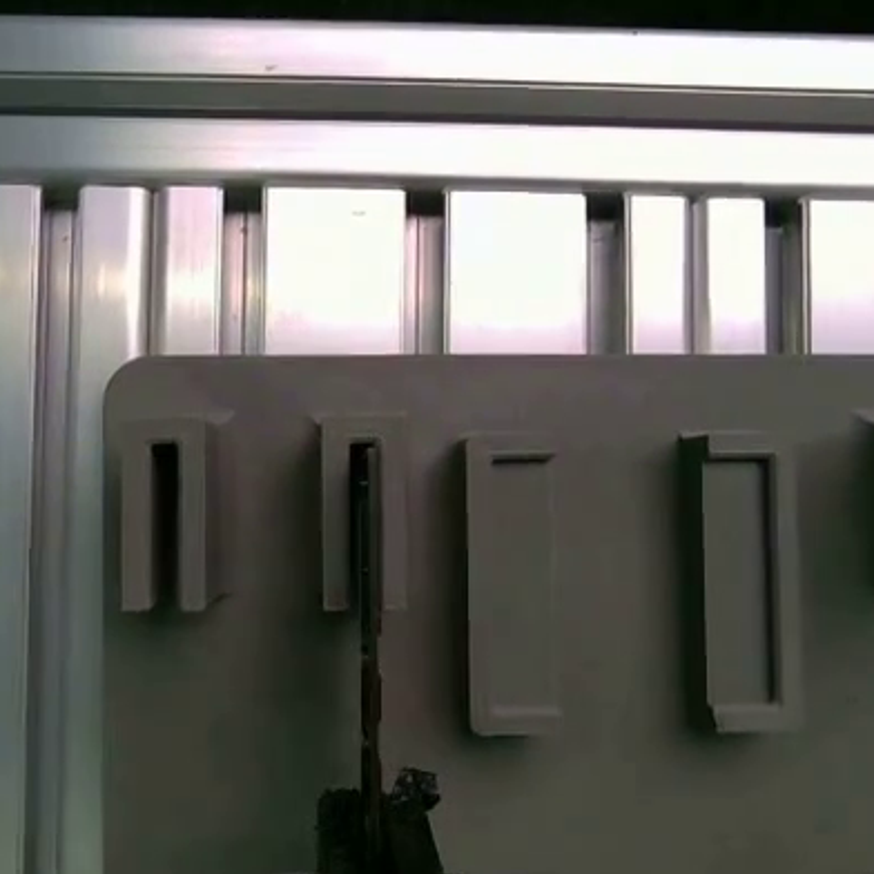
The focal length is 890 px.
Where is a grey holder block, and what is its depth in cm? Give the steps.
Position in the image: (739, 480)
Edges: (735, 434), (749, 733)
Apparent size = √((749 − 735)² + (733 − 434)²) = 299 px
Physical size ≈ 5.8 cm
Distance from the camera = focal length × physical size ÷ apparent size = 890 × 5.8 ÷ 299 = 17.3 cm
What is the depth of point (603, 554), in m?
0.182
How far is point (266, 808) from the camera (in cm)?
17.9
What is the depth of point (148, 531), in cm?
15.7
